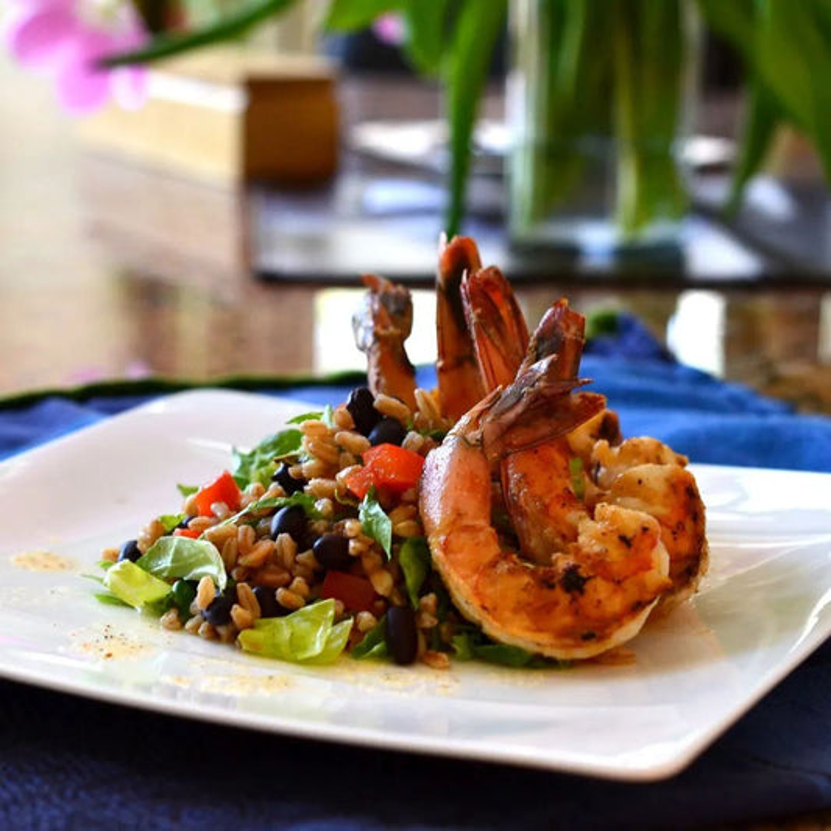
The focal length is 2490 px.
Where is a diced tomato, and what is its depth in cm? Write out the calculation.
Pixel: (387, 471)
Edge pixels: (346, 482), (423, 460)
Apparent size = √((423 − 346)² + (482 − 460)²) = 80 px
Actual size ≈ 1.9 cm
Distance from the camera = focal length × actual size / apparent size = 2490 × 1.9 / 80 = 59.1 cm
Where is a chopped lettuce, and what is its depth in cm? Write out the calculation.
Pixel: (300, 635)
Edge pixels: (239, 641), (350, 630)
Apparent size = √((350 − 239)² + (641 − 630)²) = 112 px
Actual size ≈ 2.5 cm
Distance from the camera = focal length × actual size / apparent size = 2490 × 2.5 / 112 = 55.6 cm
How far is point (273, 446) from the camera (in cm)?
66.0
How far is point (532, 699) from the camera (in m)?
0.530
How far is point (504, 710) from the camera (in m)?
0.522
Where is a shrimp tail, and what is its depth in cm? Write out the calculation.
Pixel: (456, 329)
Edge pixels: (454, 237), (457, 418)
Apparent size = √((457 − 454)² + (418 − 237)²) = 181 px
Actual size ≈ 4.6 cm
Distance from the camera = focal length × actual size / apparent size = 2490 × 4.6 / 181 = 63.3 cm
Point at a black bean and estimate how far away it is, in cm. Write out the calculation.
Pixel: (401, 635)
Edge pixels: (398, 607), (404, 663)
Apparent size = √((404 − 398)² + (663 − 607)²) = 56 px
Actual size ≈ 1.3 cm
Distance from the camera = focal length × actual size / apparent size = 2490 × 1.3 / 56 = 57.8 cm
